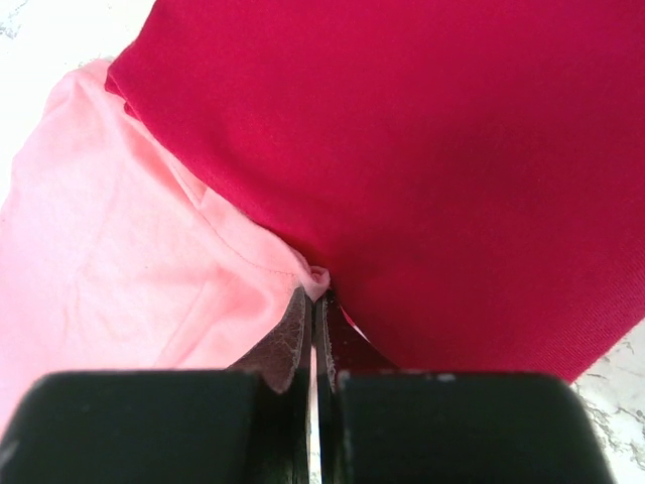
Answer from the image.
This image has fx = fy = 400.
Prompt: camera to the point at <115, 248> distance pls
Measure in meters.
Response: The depth is 0.288 m.

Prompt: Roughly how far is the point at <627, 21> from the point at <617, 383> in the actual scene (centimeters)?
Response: About 11.8 cm.

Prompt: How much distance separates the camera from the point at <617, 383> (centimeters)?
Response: About 13.8 cm.

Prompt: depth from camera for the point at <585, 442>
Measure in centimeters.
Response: I'd estimate 3.0 cm.

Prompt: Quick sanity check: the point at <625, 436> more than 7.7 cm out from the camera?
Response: Yes

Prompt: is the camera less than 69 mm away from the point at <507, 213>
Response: No

